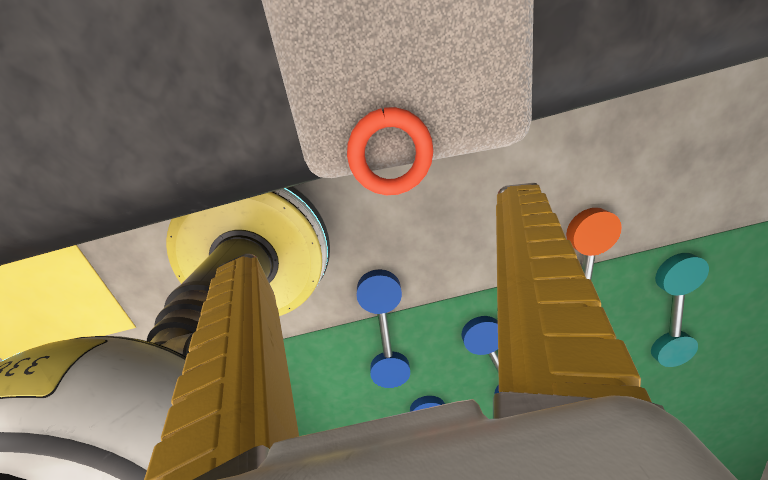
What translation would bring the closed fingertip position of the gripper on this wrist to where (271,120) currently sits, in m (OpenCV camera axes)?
(-0.109, -0.121, 0.154)

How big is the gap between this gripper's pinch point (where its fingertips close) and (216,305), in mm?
80

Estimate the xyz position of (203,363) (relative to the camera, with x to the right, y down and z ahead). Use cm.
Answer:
(-5.1, 3.5, 9.1)

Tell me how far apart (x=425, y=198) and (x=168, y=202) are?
921mm

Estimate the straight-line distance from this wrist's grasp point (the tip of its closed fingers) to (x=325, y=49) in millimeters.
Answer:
186

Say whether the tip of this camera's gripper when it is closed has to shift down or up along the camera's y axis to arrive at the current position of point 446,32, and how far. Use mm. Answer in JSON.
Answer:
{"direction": "up", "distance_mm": 169}

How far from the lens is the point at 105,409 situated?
348 millimetres

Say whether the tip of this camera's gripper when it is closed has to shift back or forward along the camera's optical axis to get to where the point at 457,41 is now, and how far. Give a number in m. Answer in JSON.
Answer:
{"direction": "forward", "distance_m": 0.095}

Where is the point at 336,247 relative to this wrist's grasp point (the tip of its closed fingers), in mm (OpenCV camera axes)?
(-180, 26, 1081)

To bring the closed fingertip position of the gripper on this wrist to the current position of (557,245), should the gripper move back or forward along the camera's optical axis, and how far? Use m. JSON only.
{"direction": "back", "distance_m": 0.071}

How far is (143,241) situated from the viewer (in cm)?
120.1

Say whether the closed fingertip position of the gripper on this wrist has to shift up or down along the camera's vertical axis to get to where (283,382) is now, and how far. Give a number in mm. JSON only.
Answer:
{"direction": "down", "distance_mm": 43}

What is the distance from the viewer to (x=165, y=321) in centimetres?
60.5

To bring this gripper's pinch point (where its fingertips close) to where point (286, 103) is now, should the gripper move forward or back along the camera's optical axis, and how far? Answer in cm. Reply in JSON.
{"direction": "forward", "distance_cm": 14.8}

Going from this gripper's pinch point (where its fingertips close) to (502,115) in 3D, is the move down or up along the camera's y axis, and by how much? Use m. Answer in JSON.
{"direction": "up", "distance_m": 0.113}

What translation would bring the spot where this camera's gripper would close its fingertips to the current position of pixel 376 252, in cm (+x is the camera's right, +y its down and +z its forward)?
(-2.7, 4.6, 109.8)

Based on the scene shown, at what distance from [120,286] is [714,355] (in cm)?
267.4

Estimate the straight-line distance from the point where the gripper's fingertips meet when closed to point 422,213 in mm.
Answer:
1057

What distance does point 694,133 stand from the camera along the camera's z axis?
1.14 metres

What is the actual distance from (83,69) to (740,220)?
1958 mm
